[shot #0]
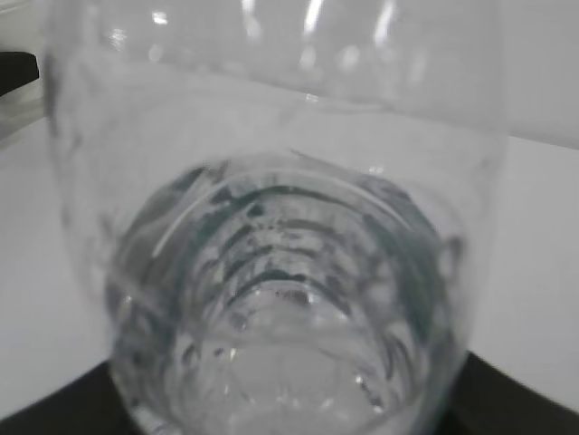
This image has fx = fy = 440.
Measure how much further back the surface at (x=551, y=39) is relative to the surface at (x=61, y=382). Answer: 178 mm
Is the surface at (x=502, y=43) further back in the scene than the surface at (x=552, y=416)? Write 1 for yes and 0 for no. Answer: 1
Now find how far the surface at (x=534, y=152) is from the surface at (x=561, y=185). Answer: 51 mm
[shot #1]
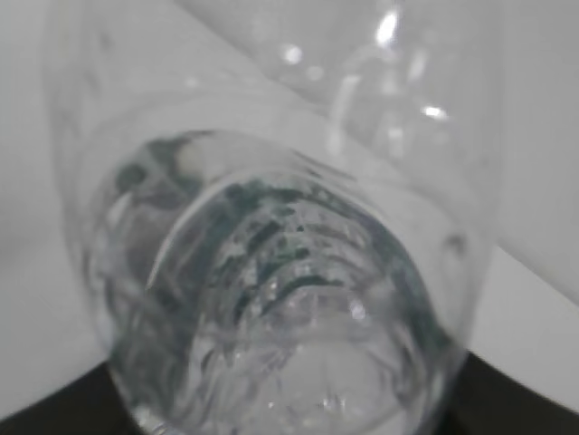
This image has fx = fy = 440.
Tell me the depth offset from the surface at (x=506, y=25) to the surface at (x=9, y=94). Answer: -103 mm
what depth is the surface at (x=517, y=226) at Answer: 465 mm
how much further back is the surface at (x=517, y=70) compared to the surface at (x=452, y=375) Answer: 324 mm
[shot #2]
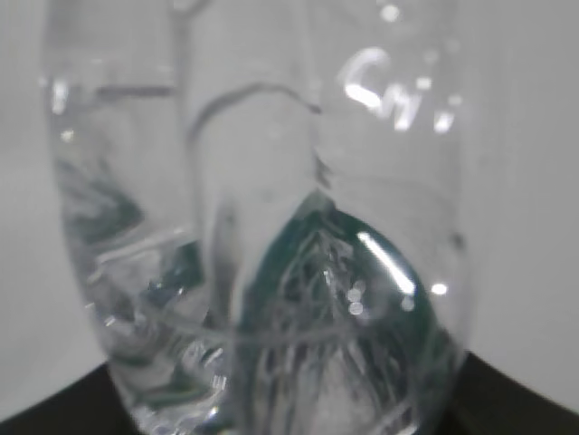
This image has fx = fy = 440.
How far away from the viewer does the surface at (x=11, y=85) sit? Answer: 225 mm
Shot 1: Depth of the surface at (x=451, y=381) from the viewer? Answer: 72 mm
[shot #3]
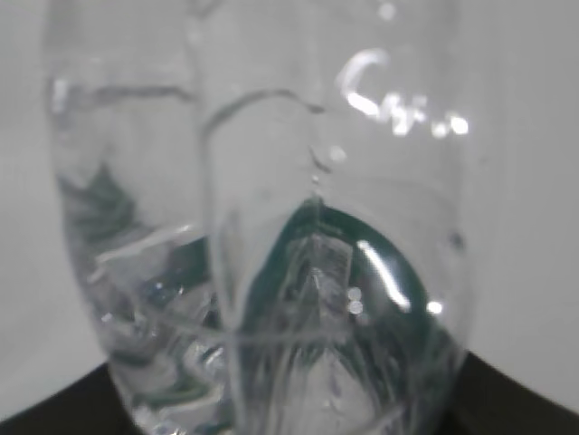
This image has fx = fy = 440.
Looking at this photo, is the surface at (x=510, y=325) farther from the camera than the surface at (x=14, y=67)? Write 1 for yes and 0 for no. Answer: 1
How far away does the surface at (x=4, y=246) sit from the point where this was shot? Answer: 217 mm
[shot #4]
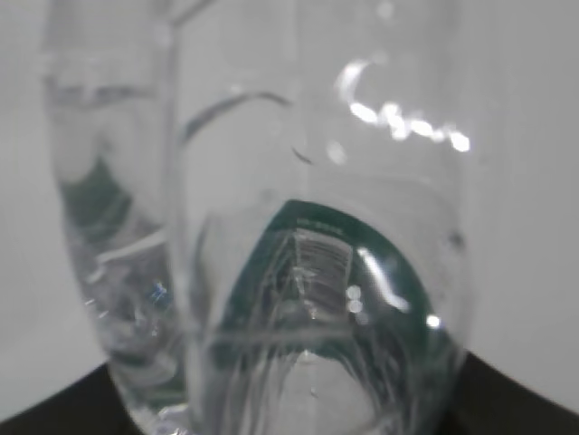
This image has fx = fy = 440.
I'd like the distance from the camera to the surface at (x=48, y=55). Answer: 213 mm
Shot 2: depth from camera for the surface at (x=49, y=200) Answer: 241 mm
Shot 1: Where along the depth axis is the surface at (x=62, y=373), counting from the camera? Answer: 184 mm
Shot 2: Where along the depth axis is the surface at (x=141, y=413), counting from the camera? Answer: 64 mm
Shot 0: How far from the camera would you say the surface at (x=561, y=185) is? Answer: 372 mm
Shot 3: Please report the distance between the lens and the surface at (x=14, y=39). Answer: 225 mm
